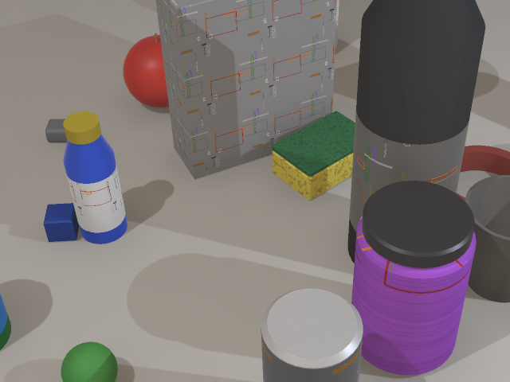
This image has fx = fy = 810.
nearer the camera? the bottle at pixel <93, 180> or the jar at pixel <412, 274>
The jar.
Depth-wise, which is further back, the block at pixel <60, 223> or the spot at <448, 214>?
The block at pixel <60, 223>.
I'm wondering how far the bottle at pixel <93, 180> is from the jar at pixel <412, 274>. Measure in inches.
About 11.7 in.
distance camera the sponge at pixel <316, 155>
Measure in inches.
About 30.9 in.
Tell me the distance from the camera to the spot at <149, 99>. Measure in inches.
About 34.7 in.
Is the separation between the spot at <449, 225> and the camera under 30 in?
Yes.
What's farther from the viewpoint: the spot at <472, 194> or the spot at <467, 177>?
The spot at <467, 177>.
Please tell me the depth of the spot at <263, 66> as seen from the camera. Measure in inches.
About 30.3 in.
